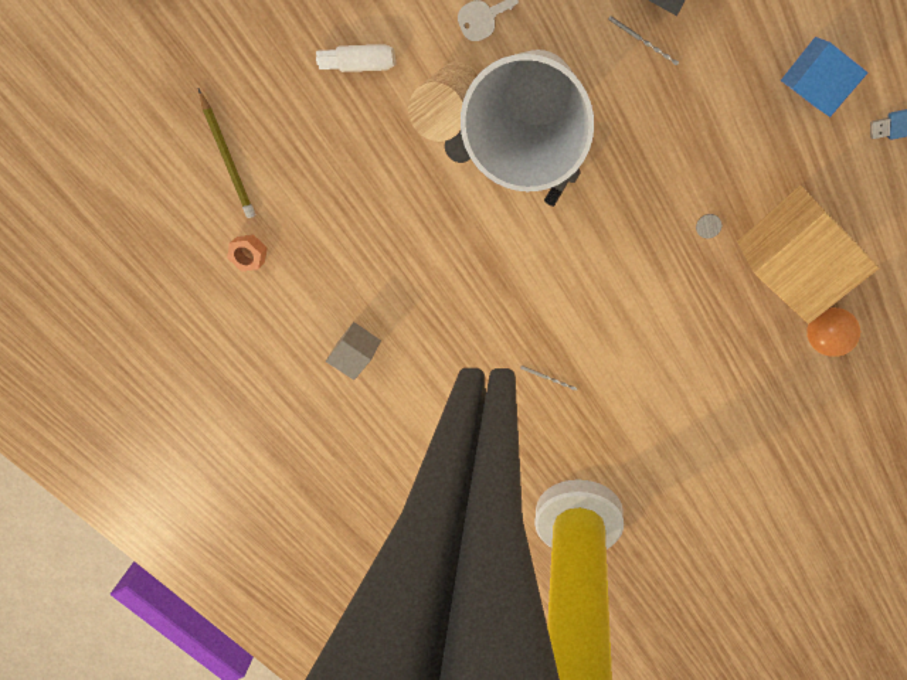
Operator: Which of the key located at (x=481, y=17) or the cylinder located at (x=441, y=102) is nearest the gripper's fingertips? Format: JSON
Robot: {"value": "cylinder"}
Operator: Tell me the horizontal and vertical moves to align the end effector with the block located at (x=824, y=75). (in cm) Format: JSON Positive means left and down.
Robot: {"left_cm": -18.8, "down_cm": -0.3}
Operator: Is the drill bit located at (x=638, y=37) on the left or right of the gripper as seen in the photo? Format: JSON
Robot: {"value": "right"}
